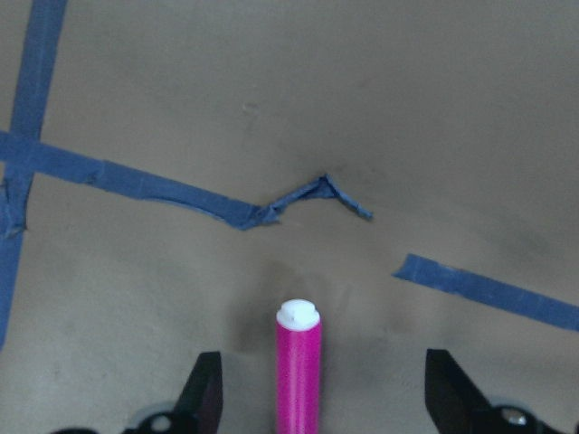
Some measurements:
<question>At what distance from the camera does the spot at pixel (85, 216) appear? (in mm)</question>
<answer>The spot at pixel (85, 216) sits about 144 millimetres away.</answer>
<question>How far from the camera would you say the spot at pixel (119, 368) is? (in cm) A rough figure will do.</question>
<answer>Depth: 16 centimetres.</answer>
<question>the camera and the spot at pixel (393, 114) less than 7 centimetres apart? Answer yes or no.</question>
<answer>no</answer>
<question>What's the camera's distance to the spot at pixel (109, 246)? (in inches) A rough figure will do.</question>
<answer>6 inches or so.</answer>
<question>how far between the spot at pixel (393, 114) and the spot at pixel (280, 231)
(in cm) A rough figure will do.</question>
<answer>5 centimetres</answer>
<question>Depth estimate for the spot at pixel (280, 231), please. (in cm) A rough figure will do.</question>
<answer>The depth is 15 centimetres.</answer>
